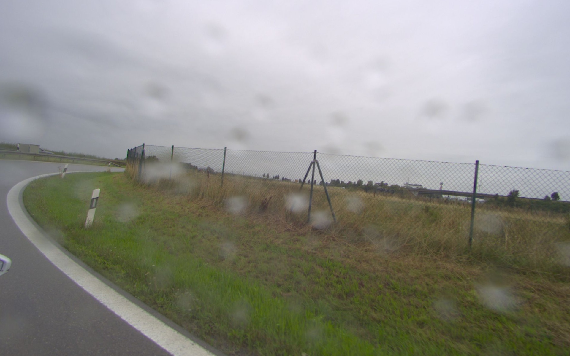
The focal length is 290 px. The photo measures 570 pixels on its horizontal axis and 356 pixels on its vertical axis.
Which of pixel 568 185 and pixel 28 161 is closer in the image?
pixel 568 185

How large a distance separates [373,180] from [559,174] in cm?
298

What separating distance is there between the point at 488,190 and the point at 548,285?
5.41 ft

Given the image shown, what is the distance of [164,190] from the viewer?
443 inches

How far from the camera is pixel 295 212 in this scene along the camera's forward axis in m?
7.05

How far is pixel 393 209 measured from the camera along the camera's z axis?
118ft

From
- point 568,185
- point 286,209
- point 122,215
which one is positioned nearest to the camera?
point 568,185

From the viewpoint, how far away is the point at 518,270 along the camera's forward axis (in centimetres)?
499

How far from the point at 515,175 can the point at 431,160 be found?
53.3 inches

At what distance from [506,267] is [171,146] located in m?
10.9

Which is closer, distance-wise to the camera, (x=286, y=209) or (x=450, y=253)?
(x=450, y=253)

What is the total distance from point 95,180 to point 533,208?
39.7 metres

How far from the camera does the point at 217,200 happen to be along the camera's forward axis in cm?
885

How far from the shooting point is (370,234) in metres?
6.09

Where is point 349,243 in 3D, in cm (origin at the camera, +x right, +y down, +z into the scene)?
(131, 115, 607)

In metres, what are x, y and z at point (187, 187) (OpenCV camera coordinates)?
(-3.56, 0.03, 10.53)

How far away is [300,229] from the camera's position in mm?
6756

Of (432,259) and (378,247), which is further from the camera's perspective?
(378,247)

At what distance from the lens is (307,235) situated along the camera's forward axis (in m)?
6.49

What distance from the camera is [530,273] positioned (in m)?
4.89

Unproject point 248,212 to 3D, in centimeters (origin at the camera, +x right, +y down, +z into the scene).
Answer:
(-104, 70, 793)

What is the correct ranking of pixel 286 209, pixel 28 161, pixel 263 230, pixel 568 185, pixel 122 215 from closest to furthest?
1. pixel 568 185
2. pixel 263 230
3. pixel 286 209
4. pixel 122 215
5. pixel 28 161

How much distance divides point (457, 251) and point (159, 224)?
6.96 m
